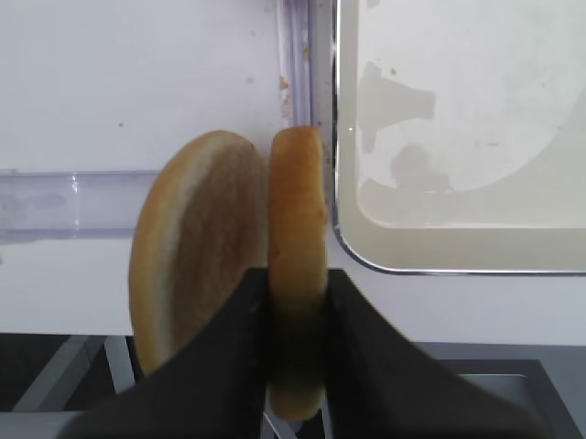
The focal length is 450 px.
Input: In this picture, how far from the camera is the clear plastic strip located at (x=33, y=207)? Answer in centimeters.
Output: ~22.7 centimeters
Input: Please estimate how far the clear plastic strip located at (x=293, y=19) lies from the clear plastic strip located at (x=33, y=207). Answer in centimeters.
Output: ~15.8 centimeters
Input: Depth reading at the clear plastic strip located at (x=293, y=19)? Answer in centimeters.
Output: ~18.4 centimeters
